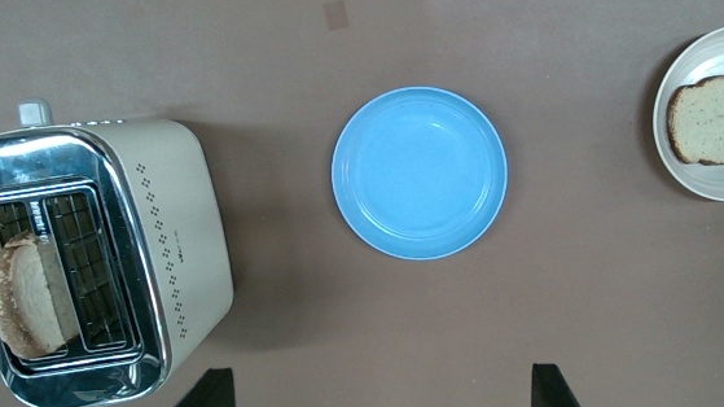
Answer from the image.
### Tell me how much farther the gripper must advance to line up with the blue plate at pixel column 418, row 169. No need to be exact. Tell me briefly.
43 cm forward.

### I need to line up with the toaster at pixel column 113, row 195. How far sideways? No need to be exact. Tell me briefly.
Estimate: 24 cm left.

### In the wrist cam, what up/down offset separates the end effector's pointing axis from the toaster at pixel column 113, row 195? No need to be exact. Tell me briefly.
A correction of 3 cm up.

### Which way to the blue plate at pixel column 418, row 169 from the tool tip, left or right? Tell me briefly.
The answer is right.

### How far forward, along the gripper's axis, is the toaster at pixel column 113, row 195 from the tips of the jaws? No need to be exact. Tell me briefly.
Approx. 25 cm.

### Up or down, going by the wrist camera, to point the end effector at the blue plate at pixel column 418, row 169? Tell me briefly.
Shift up.

